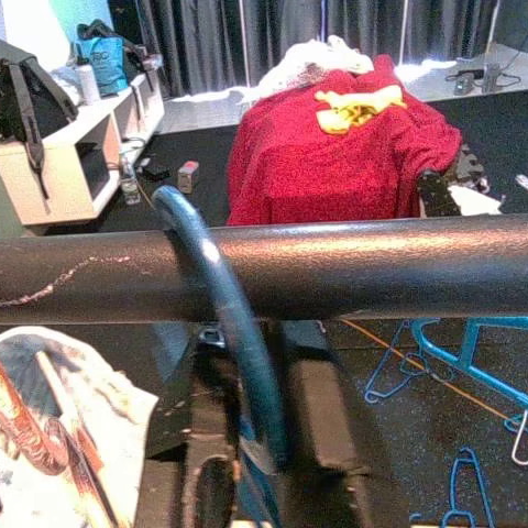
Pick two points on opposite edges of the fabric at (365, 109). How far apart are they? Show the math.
Actual size: about 22.8 cm
Edge pixels: (316, 113), (405, 106)
Apparent size = sqrt((405 - 316)^2 + (113 - 106)^2) = 89 px
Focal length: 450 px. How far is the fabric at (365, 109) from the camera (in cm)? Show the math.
Distance = focal length * actual size / apparent size = 450 * 22.8 / 89 = 115.3 cm
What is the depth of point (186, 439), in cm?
6.7
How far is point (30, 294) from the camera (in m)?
0.100
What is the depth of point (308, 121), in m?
1.249
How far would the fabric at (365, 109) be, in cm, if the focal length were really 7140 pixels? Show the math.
Distance = focal length * actual size / apparent size = 7140 * 22.8 / 89 = 1829.1 cm
